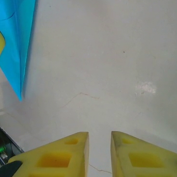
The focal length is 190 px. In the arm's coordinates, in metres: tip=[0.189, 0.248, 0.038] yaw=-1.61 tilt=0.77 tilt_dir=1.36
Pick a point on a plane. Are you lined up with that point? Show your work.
Plane: pixel (2, 0)
Where the gripper would land if lowered straight down: (133, 117)
Gap right in the image ≈ -0.126 m
Gap up in the image ≈ 0.068 m
Image right, in the arm's axes = (cos(yaw), sin(yaw)) = (cos(-1.61), sin(-1.61)) = (-0.039, -0.999)
Image up, in the arm's axes = (-sin(yaw), cos(yaw)) = (0.999, -0.039)
Move = gap right × image right + gap up × image up = -0.126 × (-0.039, -0.999) + 0.068 × (0.999, -0.039) = (0.073, 0.123) m
New position = tip + move = (0.189, 0.248) + (0.073, 0.123) = (0.262, 0.371) m
Length of the move = √(0.073² + 0.123²) = 0.143 m
Lined up (within 0.02 m)? 0.143 ≥ 0.02, so no
